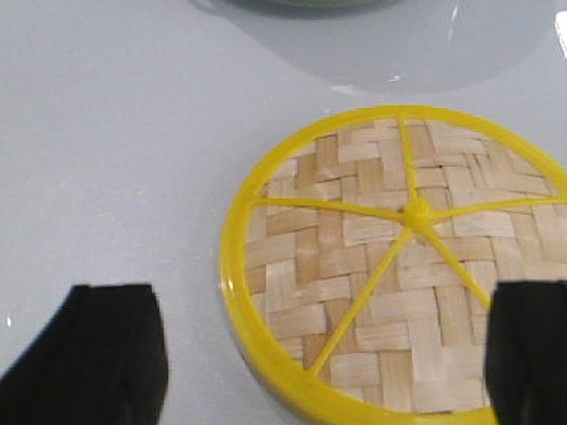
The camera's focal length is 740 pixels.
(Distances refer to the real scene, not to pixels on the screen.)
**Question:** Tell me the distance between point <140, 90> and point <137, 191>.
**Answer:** 9.2 centimetres.

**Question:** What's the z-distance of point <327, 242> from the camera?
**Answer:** 40.9 centimetres.

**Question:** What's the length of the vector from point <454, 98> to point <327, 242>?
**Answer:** 17.5 centimetres.

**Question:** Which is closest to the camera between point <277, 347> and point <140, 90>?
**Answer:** Point <277, 347>.

